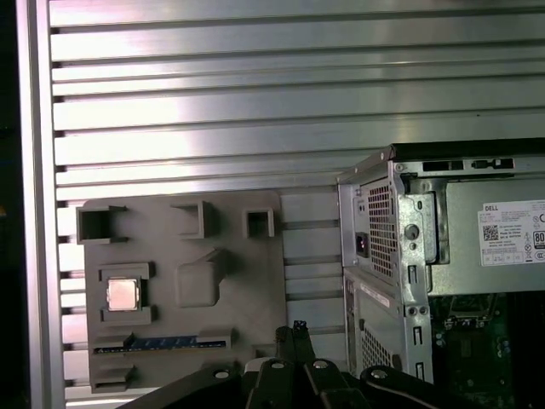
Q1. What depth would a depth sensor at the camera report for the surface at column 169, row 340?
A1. 36.1 cm

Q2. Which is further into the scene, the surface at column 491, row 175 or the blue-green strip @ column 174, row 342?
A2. The blue-green strip @ column 174, row 342

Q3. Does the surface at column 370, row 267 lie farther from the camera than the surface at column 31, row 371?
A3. No

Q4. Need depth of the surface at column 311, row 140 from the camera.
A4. 38.8 cm

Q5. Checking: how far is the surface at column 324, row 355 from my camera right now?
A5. 37.9 cm

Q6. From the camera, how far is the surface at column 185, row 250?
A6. 37.5 cm

